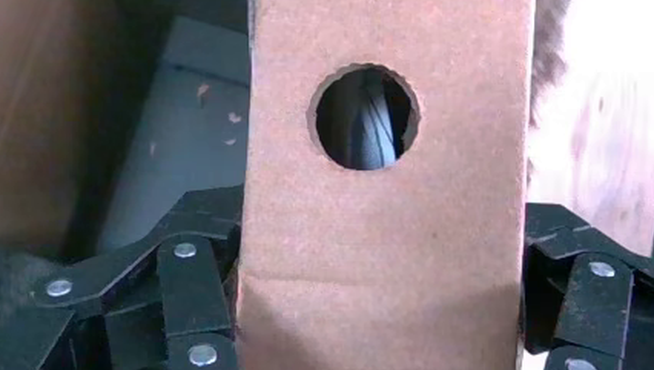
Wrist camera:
**Estimate how far from the lens the surface at 310,11 is.
(A) 54.7 centimeters (B) 11.7 centimeters (C) 25.3 centimeters (D) 5.4 centimeters**
(B)

**Estimate how far from the lens the surface at 321,203 is.
(A) 6.2 centimeters (B) 11.8 centimeters**
(B)

**Estimate how far from the lens the surface at 441,346 is.
(A) 11.9 centimeters (B) 6.7 centimeters (C) 3.8 centimeters**
(A)

**Estimate how far from the lens the surface at 232,178 is.
(A) 27.3 centimeters (B) 75.5 centimeters (C) 53.8 centimeters (D) 38.3 centimeters**
(C)

**Estimate how far from the lens the surface at 126,194 is.
(A) 53.3 centimeters (B) 196.0 centimeters (C) 102.2 centimeters (D) 27.8 centimeters**
(A)

**Estimate how far from the lens the surface at 184,264 is.
(A) 11.1 centimeters (B) 19.9 centimeters**
(A)

